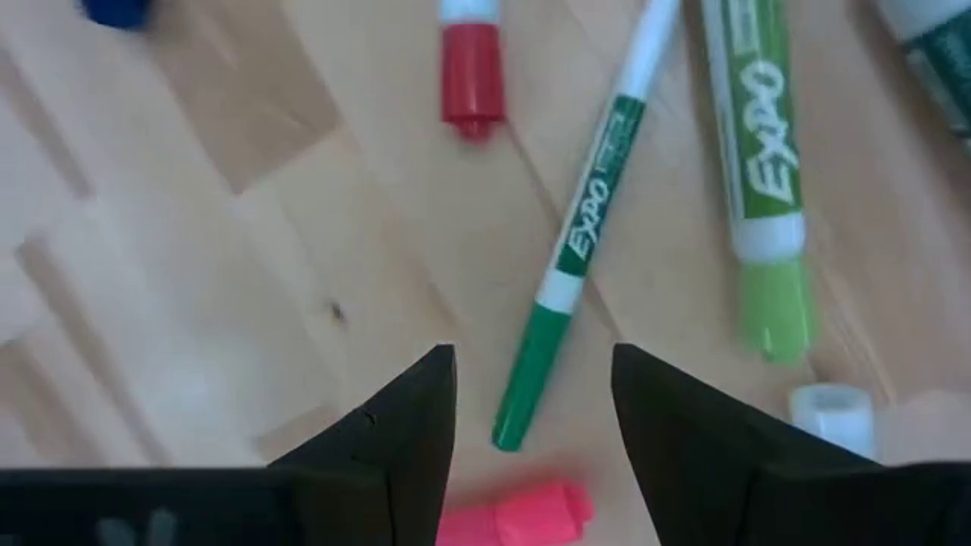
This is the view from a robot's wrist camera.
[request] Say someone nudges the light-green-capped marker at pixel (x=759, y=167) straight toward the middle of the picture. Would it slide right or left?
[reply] left
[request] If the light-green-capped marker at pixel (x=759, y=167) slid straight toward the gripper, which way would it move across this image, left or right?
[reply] left
